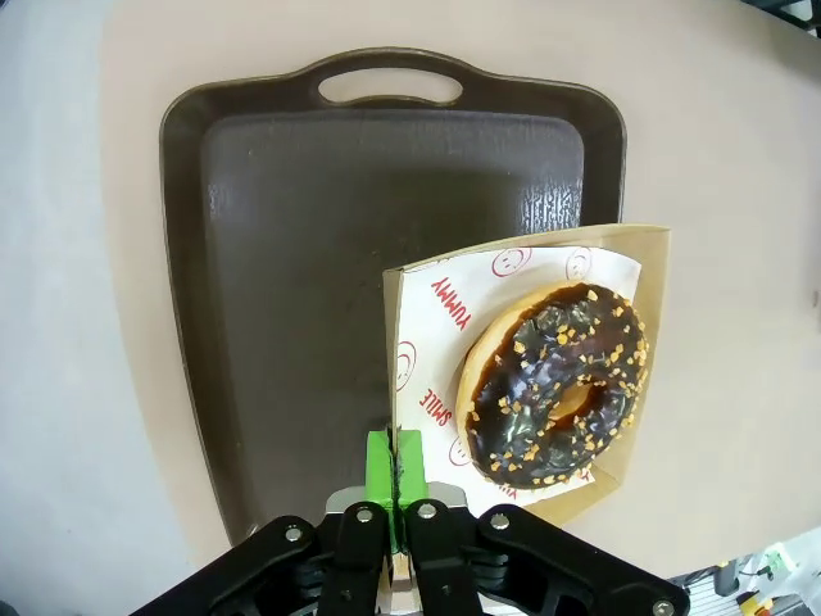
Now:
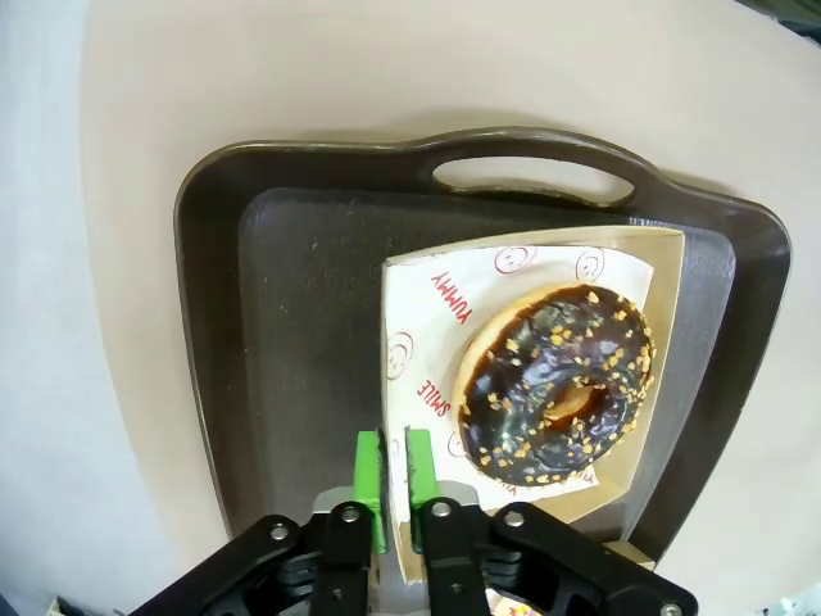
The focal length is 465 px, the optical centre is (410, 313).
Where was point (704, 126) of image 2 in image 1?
[530, 39]
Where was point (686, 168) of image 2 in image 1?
[519, 71]
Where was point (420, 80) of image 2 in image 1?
[311, 38]
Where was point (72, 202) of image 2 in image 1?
[89, 146]
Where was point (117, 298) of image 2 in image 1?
[117, 211]
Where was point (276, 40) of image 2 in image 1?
[221, 26]
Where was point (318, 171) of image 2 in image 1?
[246, 99]
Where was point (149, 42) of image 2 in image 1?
[143, 36]
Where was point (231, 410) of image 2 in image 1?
[193, 282]
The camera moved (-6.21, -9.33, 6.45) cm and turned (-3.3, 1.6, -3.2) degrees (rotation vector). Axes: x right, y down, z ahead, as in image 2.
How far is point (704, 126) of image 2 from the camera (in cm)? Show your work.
Match in image 1: (530, 39)
Lens distortion: too large to triangulate
Depth ≈ 17.8 cm
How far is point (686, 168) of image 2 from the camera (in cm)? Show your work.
Match in image 1: (519, 71)
Lens distortion: too large to triangulate
Depth ≈ 18.7 cm
